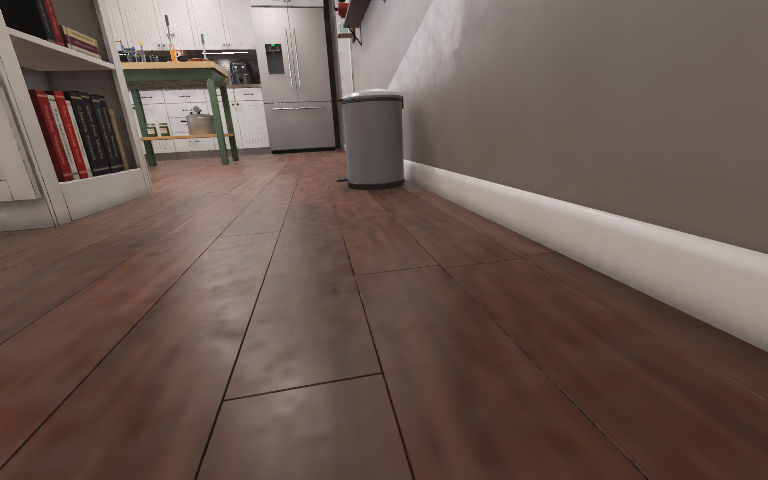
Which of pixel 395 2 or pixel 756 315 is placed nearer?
pixel 756 315

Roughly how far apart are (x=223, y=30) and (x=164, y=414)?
18.183 feet

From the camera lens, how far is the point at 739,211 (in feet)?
1.17

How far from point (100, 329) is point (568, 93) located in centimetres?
77.5

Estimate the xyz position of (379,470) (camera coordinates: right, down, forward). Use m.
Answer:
(-0.003, 0.160, 0.238)

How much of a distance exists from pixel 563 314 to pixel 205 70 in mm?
3571

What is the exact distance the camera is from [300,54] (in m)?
4.45

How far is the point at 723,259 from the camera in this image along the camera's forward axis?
0.36 m

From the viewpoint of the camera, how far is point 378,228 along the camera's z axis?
2.740ft

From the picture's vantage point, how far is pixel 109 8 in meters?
4.28

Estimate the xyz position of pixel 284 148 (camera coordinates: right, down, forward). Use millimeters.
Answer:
(-1377, -1266, 4739)

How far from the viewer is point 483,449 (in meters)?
0.25

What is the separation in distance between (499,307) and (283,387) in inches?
10.91

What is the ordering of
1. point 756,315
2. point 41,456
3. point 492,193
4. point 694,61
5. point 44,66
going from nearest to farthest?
point 41,456, point 756,315, point 694,61, point 492,193, point 44,66

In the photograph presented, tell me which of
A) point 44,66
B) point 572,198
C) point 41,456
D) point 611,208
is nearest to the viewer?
point 41,456

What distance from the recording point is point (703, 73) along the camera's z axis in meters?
0.38

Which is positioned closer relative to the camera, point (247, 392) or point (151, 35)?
point (247, 392)

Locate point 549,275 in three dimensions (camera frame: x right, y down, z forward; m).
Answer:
(0.255, 0.055, 0.528)

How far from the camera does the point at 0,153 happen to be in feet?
3.07

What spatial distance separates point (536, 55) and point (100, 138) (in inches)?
61.05

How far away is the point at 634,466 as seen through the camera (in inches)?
9.19

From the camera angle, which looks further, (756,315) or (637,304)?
(637,304)

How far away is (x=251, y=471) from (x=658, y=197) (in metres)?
0.53
